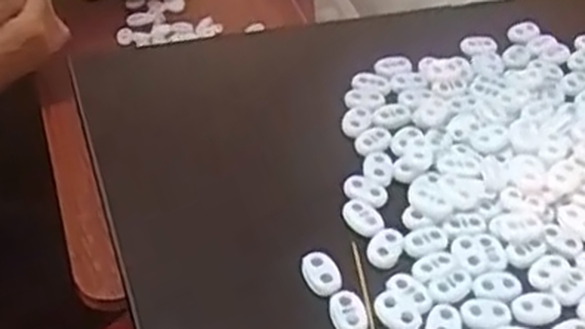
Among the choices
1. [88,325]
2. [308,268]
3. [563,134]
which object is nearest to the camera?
[308,268]

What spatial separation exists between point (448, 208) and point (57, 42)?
50.4cm

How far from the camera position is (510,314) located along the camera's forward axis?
1.230 ft

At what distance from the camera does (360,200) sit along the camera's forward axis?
16.35 inches

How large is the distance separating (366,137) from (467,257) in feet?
0.296

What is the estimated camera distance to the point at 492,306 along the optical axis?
0.377 metres

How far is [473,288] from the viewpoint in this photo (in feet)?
1.259

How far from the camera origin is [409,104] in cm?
47.5

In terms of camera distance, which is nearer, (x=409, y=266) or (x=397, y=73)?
(x=409, y=266)

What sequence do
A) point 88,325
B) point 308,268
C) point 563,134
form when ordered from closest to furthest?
point 308,268 → point 563,134 → point 88,325

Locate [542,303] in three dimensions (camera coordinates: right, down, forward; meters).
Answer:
(0.113, 0.062, 0.381)

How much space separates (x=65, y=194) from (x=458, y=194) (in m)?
0.418

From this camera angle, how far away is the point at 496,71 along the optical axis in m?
0.502

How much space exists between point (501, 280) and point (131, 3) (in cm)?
63.3

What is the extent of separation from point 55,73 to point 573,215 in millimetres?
542

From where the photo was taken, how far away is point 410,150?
0.441 m

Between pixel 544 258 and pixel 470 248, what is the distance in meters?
0.035

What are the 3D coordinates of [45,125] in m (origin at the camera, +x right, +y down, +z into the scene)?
(-0.238, -0.038, 0.814)

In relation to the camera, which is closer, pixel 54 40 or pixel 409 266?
pixel 409 266

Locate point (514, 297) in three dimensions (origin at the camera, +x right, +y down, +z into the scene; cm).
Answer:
(10.0, 6.0, 38.2)

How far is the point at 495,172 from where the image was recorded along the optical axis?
0.431 metres

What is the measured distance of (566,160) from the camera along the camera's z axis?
433 mm

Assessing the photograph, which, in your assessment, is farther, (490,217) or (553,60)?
(553,60)
